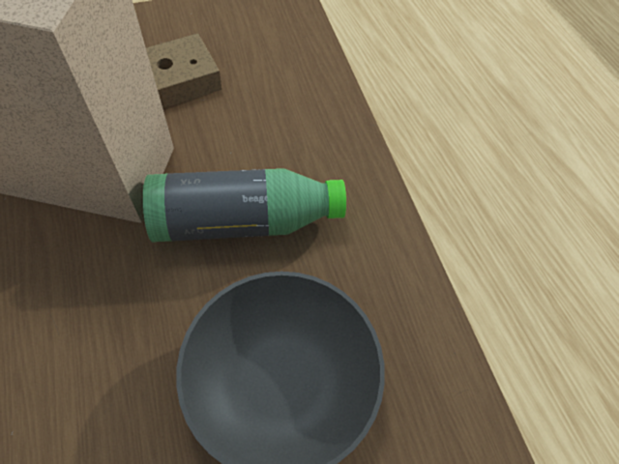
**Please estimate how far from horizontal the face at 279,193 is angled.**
18°

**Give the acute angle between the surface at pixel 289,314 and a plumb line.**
53°

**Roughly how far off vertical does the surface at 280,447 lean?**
52°

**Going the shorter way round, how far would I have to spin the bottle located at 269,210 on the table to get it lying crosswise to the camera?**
5°

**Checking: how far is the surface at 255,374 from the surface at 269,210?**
0.117 m

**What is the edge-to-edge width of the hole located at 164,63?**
0.015 m

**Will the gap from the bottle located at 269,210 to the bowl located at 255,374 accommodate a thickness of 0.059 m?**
No

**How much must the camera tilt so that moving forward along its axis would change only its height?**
29°

